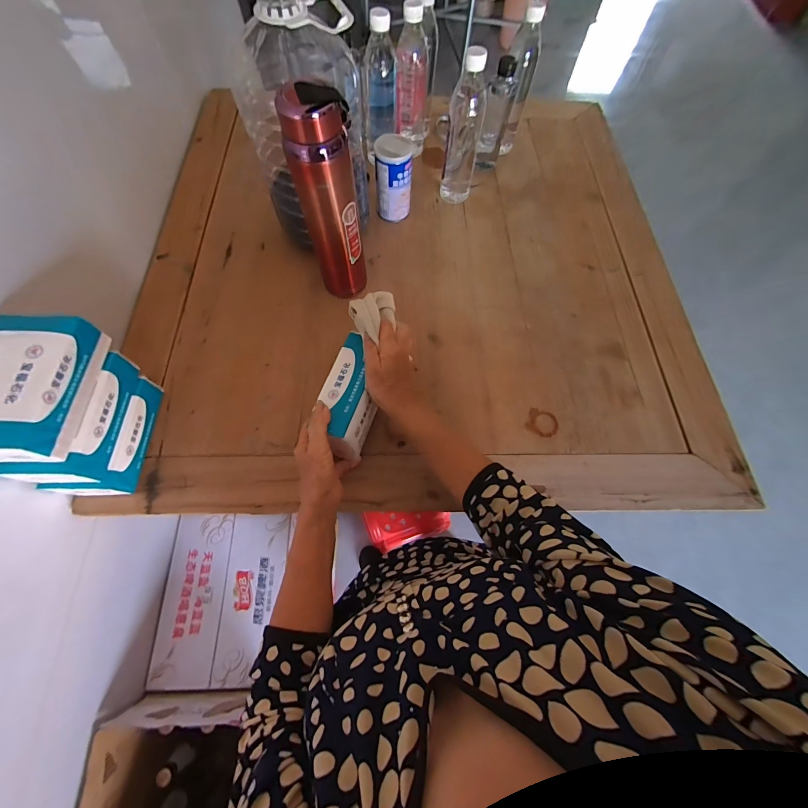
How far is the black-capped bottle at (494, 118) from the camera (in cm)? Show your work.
Endpoints: (510, 54), (482, 168)
Actual size ≈ 23.1 cm
Apparent size = √((510 - 482)² + (168 - 54)²) = 117 px
Focal length ≈ 340 px
Depth = focal length × actual size / apparent size = 340 × 23.1 / 117 = 67.1 cm
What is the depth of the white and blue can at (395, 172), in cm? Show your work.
Endpoints: (393, 133), (393, 223)
Actual size ≈ 16.7 cm
Apparent size = 223 - 133 = 90 px
Depth = focal length × actual size / apparent size = 340 × 16.7 / 90 = 63.1 cm
